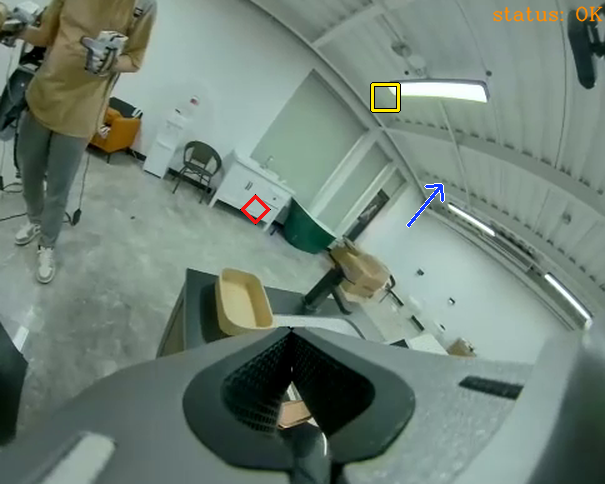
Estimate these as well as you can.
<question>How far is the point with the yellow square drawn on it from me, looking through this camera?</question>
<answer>It's 2.43 m away.</answer>
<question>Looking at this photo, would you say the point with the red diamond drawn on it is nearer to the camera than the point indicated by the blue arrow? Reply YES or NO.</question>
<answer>YES</answer>
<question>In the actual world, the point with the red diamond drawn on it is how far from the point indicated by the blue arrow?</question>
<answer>Just about 3.85 m.</answer>
